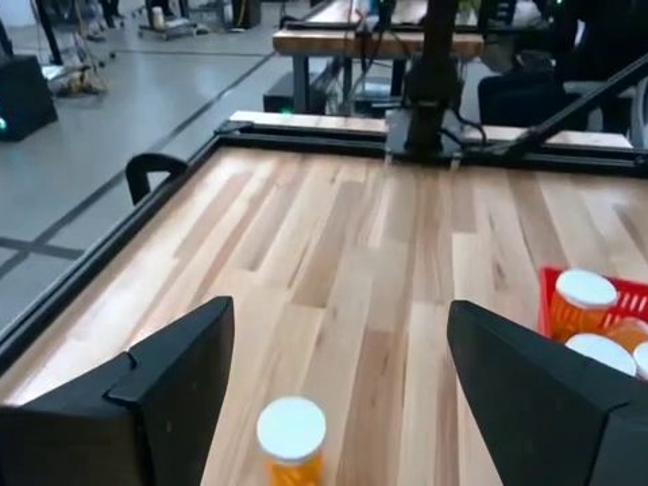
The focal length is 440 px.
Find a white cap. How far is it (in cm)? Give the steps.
Position in the image: (292, 423)
Edges: (257, 430), (326, 430)
Size in pixels = 326 - 257 = 69 px
Actual size ≈ 4.4 cm
Distance from the camera = focal length × actual size / size in pixels = 440 × 4.4 / 69 = 28.1 cm
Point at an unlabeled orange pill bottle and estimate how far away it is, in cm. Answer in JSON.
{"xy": [585, 292], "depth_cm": 37.0}
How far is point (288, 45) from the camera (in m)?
1.657
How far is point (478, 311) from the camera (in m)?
0.098
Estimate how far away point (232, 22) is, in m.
5.603
